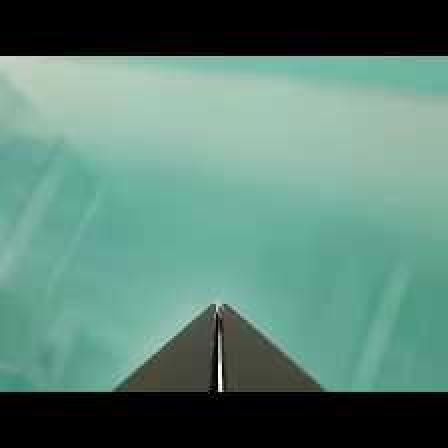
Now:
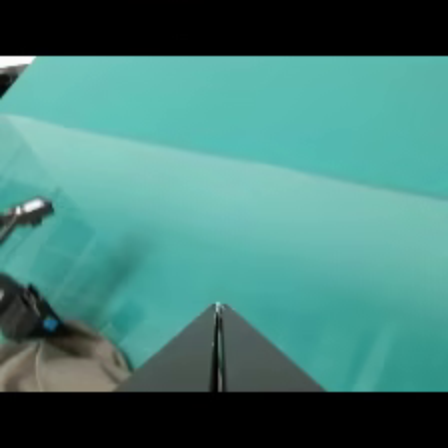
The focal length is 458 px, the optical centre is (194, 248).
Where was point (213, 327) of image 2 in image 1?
on the gripper
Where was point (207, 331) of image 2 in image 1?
on the gripper
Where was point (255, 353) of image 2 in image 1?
on the gripper
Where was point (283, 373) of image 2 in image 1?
on the gripper
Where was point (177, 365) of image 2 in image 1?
on the gripper
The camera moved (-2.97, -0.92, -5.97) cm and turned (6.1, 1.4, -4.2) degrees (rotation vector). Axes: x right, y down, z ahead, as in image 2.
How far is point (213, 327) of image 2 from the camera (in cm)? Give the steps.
Same point in image 1: it moves with the camera, so can't triangulate
Depth by eye ≈ 14.4 cm
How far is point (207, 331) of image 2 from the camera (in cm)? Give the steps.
Same point in image 1: it moves with the camera, so can't triangulate
Depth by eye ≈ 14.1 cm
